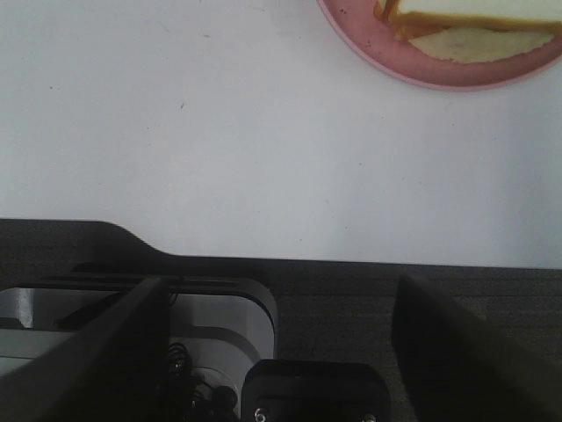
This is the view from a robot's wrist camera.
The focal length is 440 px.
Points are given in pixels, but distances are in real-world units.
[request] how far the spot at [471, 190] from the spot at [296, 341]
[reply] roughly 101.9 cm
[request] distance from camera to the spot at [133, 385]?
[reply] roughly 9.3 cm
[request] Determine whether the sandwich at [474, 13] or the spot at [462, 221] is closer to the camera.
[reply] the sandwich at [474, 13]
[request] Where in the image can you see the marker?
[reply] No marker in view, so I can't say.
